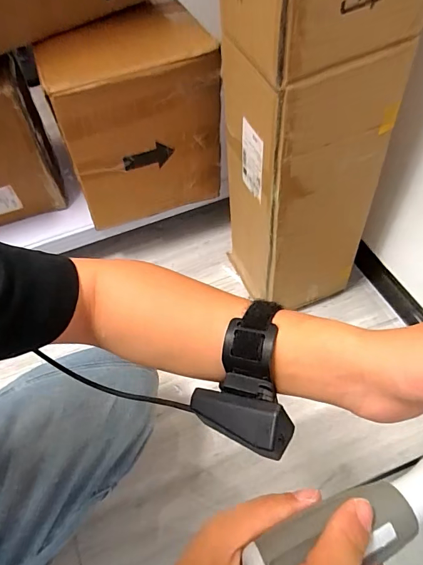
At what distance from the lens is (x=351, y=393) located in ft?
0.838

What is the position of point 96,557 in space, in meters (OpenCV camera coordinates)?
(-0.197, 0.463, 0.663)

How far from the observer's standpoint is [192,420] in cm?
77.3

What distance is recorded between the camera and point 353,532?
6.88 inches

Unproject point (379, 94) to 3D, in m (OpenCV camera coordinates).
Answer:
(0.219, -0.248, 0.532)

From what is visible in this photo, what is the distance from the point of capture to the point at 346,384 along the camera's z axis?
0.253 m

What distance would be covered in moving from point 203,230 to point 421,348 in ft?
2.984

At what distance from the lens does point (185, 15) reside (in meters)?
0.718

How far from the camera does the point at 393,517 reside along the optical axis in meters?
0.191

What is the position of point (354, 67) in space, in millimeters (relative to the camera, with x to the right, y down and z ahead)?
(172, -263, 489)

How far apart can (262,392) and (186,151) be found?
625 millimetres

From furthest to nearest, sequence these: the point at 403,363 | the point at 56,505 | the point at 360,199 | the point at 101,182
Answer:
the point at 101,182
the point at 360,199
the point at 56,505
the point at 403,363

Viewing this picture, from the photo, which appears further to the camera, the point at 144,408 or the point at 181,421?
the point at 181,421

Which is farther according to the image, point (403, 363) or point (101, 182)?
point (101, 182)

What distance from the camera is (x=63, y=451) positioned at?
1.562 feet

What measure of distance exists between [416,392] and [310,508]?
0.089 metres

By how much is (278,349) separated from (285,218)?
42.7cm

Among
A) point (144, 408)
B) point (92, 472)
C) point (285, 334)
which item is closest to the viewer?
point (285, 334)

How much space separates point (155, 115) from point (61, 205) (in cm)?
35.8

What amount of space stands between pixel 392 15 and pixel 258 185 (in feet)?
0.921

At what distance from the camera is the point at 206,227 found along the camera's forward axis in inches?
43.98

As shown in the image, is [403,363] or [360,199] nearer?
[403,363]

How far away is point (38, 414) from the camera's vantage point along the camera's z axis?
0.478 metres
